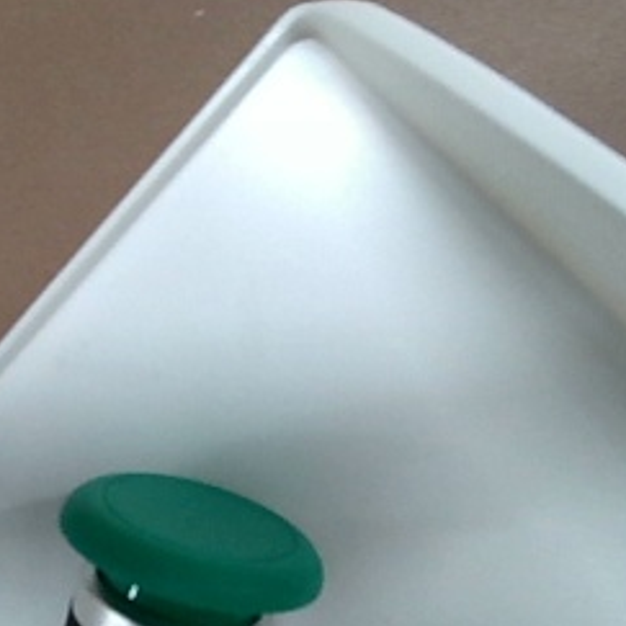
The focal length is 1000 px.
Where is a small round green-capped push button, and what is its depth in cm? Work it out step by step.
Location: (194, 560)
Edge pixels: (63, 527), (318, 590)
Span in the image = sqrt((318 - 63)^2 + (590 - 527)^2) = 263 px
Actual span: about 3.9 cm
Distance = focal length * actual span / span in the image = 1000 * 3.9 / 263 = 14.8 cm
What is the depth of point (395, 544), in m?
0.176
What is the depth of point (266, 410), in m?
0.171
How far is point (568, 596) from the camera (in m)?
0.178
